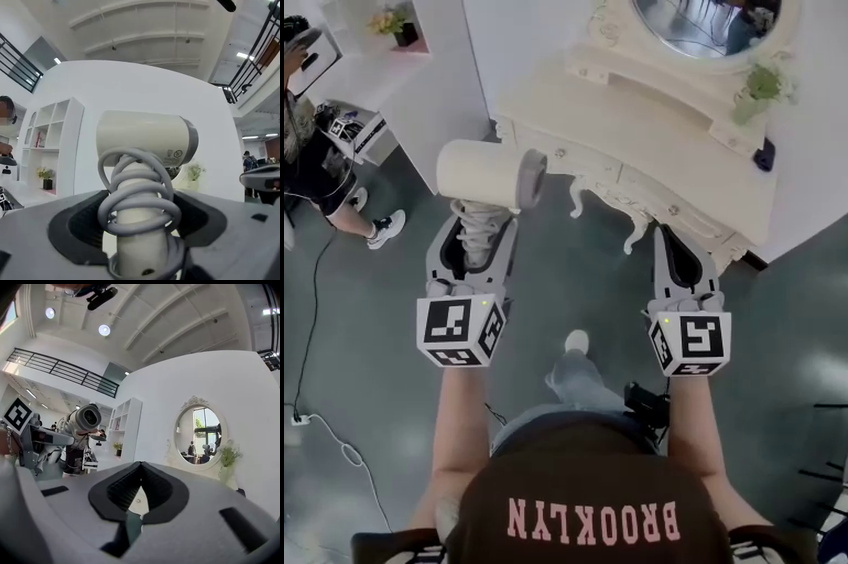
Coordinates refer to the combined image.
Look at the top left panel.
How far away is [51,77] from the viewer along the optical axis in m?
1.865

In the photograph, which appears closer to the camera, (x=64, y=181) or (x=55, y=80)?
(x=64, y=181)

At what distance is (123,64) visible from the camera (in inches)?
57.26

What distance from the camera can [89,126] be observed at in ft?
3.955

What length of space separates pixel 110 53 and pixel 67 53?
2047 millimetres

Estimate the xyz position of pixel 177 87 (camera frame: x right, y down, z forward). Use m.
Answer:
(0.475, -0.659, 1.153)

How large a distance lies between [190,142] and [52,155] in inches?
62.66

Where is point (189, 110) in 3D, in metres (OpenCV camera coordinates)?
(0.541, -0.315, 1.036)

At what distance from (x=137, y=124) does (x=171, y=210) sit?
0.298 feet

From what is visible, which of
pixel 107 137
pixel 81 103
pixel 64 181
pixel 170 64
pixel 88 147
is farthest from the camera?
pixel 170 64

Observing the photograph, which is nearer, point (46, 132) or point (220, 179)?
point (220, 179)

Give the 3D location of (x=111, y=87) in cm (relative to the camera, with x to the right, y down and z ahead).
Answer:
(-40.2, -75.5, 133.0)

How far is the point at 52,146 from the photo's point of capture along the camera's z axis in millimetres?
916

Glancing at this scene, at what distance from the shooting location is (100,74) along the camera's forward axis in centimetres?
147.6

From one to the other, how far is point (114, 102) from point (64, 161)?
914 mm

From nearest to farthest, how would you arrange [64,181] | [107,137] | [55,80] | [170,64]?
[107,137] < [64,181] < [55,80] < [170,64]

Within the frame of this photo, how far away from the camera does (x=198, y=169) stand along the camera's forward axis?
0.750 m

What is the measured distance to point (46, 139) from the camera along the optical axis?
0.966 m

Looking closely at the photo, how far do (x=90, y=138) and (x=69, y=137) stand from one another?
252 mm

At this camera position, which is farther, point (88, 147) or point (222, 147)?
point (88, 147)

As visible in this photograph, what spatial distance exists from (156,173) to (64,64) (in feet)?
11.184

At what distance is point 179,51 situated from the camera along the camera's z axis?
3766mm

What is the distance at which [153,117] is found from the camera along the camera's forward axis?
11.7cm
